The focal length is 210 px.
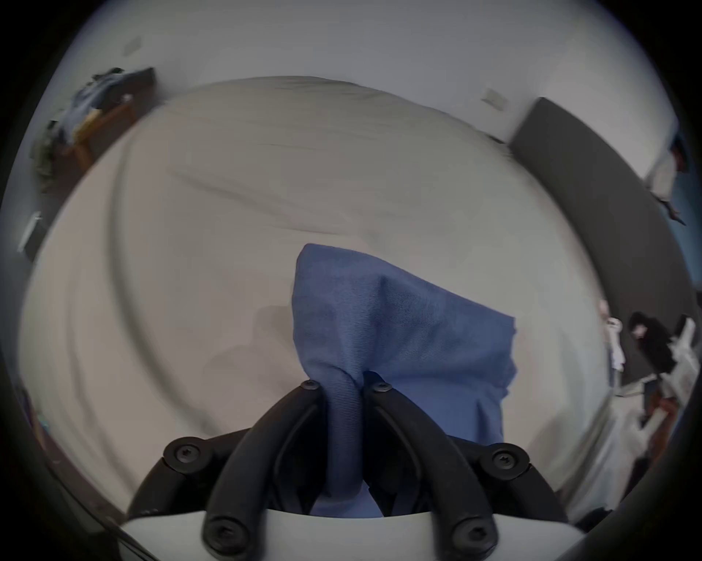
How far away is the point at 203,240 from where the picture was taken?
0.206 meters

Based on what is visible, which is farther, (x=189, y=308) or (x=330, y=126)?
(x=330, y=126)

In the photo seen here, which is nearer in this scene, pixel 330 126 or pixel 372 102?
pixel 330 126

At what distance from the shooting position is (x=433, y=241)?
11.02 inches

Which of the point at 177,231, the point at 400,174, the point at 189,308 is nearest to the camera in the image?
the point at 189,308

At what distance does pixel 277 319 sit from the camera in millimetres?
188

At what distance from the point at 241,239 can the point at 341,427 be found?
0.219 m

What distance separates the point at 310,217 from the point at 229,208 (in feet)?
0.369

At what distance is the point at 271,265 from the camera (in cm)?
21.1

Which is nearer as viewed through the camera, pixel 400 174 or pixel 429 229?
pixel 429 229

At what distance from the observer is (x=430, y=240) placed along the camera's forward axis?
0.279 m

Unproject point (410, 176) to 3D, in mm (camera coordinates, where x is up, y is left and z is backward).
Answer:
(200, -112, -354)

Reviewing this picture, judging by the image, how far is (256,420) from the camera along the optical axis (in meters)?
0.142

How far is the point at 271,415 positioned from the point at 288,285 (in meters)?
0.153

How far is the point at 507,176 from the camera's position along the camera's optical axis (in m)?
0.568

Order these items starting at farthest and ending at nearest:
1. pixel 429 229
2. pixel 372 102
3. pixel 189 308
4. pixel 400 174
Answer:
pixel 372 102, pixel 400 174, pixel 429 229, pixel 189 308

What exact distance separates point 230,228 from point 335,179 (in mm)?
174

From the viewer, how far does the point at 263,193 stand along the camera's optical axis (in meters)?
0.258

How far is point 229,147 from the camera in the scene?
30.2 centimetres

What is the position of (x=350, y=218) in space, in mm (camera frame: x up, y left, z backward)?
(82, 2, -264)

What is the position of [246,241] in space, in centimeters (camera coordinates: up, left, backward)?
(4.6, 12.0, -21.8)

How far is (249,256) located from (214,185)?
0.157 metres

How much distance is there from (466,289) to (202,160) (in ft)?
1.593
